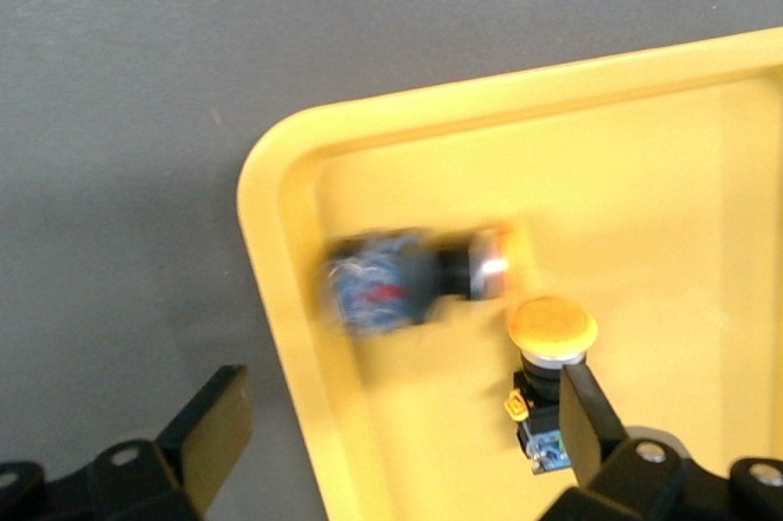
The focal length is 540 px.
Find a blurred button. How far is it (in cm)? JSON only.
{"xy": [406, 275], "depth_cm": 22.2}
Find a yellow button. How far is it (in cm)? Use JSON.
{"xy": [548, 328], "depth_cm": 23.4}
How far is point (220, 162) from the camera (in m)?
0.224
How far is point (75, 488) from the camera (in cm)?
10.5
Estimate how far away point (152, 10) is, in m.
0.206
